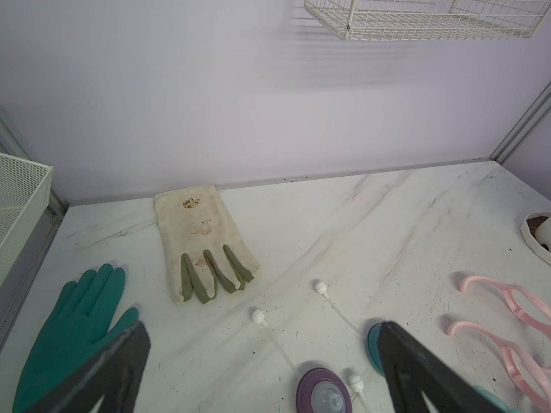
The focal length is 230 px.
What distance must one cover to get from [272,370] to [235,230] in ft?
0.741

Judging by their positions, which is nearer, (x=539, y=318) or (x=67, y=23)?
(x=67, y=23)

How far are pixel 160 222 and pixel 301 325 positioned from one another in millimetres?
313

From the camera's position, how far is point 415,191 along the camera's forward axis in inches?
23.11

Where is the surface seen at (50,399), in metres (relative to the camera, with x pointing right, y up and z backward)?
(-0.057, -0.046, -0.058)

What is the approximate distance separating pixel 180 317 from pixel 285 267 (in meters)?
0.182

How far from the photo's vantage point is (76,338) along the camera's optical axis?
0.972 ft

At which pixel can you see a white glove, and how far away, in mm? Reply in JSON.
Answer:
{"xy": [199, 229], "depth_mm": 440}

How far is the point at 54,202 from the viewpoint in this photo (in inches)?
18.27

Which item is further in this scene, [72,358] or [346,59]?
[346,59]

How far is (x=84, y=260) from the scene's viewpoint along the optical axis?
389mm

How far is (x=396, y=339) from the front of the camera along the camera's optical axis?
0.086 m

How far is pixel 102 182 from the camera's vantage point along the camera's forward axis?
485 mm

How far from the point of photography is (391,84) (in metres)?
0.499

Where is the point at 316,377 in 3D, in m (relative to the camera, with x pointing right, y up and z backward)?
(0.051, -0.198, -0.292)

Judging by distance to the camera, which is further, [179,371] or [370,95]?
[370,95]

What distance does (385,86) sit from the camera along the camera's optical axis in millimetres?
499

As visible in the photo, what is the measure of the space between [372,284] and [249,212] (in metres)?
0.265

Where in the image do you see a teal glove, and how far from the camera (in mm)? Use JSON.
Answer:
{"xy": [78, 322], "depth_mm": 308}
